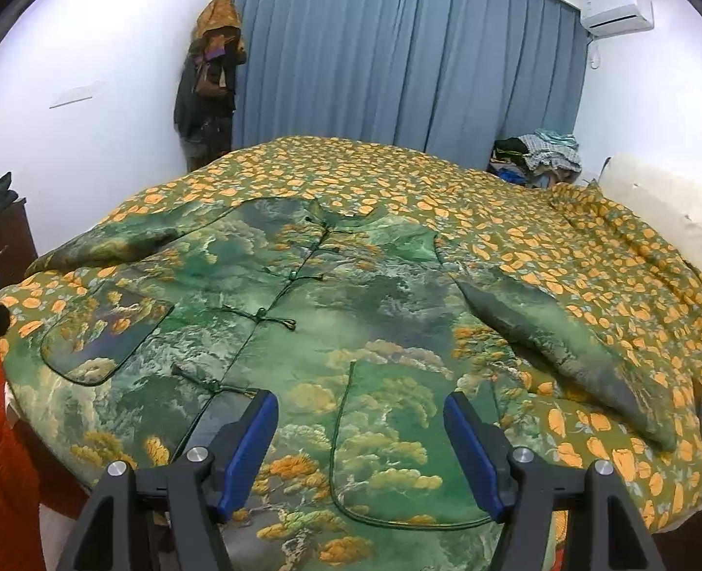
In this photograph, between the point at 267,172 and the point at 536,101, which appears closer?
the point at 267,172

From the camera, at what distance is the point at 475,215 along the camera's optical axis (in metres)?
0.814

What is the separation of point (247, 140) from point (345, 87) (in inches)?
39.46

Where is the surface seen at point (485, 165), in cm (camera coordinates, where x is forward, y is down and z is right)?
(208.9, -98.0, 105.9)

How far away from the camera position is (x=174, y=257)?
37.8 cm

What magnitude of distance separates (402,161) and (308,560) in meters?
1.452

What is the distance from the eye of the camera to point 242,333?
26.7 centimetres

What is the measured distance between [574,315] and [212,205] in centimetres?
72.5

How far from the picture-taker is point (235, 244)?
0.430 meters

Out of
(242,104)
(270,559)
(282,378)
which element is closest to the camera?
(270,559)

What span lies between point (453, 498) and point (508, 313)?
250mm

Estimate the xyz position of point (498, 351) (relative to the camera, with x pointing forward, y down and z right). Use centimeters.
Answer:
(29.0, 6.8, 15.9)

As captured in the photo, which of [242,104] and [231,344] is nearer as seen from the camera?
[231,344]

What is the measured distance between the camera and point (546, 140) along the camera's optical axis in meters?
1.805

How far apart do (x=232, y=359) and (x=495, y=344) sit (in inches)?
10.66

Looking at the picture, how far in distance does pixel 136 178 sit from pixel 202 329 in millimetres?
2258

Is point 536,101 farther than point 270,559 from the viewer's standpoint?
Yes

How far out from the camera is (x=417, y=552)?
0.122 m

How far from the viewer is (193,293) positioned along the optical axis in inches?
12.14

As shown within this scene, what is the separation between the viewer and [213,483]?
6.1cm

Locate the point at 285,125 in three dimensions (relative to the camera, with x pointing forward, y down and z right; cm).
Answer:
(229.7, -139.4, -57.0)

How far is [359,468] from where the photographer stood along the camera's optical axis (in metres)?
0.171

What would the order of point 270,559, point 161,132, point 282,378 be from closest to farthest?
point 270,559
point 282,378
point 161,132
